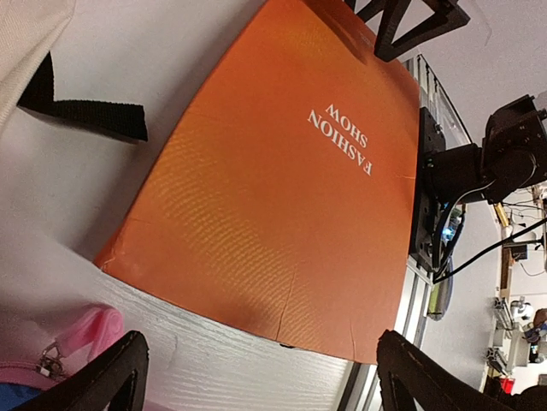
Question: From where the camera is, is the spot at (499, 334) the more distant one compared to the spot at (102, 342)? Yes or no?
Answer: yes

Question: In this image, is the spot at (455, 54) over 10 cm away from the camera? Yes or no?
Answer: yes

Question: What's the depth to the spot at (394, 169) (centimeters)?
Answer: 20.1 cm or so.

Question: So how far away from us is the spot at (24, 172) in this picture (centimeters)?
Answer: The depth is 10.0 cm.

